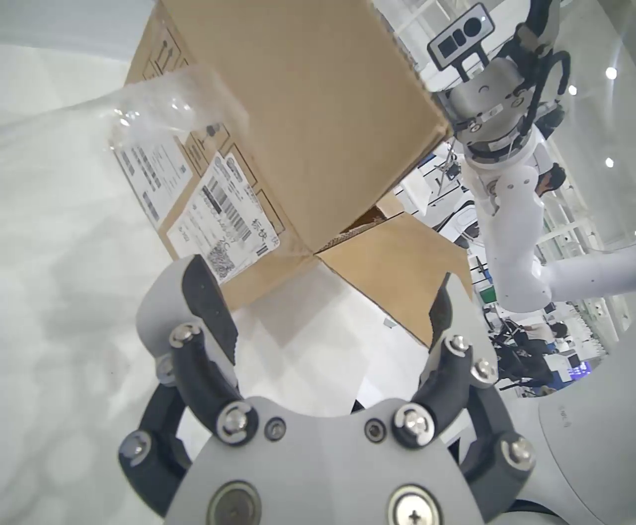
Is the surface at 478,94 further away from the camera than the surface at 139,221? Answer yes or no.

No.

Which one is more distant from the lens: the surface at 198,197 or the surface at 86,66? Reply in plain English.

Between the surface at 198,197 and the surface at 86,66, the one lying at greater depth is the surface at 86,66.

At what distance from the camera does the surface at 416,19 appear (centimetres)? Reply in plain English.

Relative to the camera, the surface at 416,19 sits at a depth of 415.9 centimetres.

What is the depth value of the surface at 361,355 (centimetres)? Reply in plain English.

The range from the camera to the surface at 361,355 is 41.3 centimetres.

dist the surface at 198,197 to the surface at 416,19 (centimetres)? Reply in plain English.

distance from the surface at 198,197 to the surface at 416,19 is roughly 630.2 centimetres

